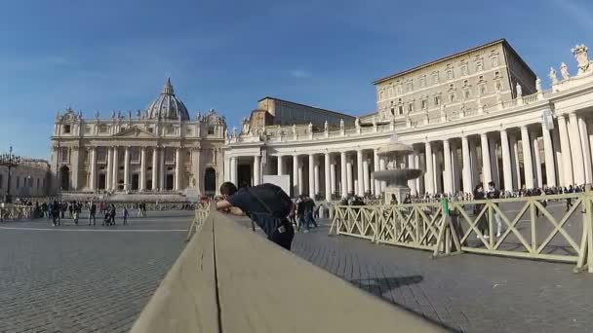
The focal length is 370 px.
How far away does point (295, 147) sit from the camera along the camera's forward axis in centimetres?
5191

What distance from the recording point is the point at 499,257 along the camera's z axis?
8.39 m

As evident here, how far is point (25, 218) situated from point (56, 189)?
45836mm

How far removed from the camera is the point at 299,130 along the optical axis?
194 ft

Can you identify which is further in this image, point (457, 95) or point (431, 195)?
point (457, 95)

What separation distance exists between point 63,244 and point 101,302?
8.99 metres

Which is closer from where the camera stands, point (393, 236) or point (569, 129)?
point (393, 236)

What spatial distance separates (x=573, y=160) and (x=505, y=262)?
95.3 feet

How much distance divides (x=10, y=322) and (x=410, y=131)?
139 ft

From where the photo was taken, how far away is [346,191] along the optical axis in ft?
161

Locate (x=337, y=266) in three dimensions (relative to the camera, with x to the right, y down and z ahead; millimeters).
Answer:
(871, 2101, 7680)

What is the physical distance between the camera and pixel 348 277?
6.50m

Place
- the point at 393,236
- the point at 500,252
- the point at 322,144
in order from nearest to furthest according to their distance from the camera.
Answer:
the point at 500,252, the point at 393,236, the point at 322,144

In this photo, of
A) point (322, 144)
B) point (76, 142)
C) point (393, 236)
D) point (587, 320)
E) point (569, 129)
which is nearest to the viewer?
point (587, 320)

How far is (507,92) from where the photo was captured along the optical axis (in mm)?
49031

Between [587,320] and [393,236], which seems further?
[393,236]

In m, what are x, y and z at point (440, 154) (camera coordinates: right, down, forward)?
(18.95, -1.61, 48.12)

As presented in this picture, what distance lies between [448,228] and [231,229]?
8726 millimetres

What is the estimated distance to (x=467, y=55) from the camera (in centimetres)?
5369

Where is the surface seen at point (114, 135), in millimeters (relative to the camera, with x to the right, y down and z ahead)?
(-38462, -6496, 77250)

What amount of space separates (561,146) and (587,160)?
2.51 metres

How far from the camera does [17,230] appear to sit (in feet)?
64.4

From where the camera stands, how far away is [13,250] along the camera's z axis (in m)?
10.9
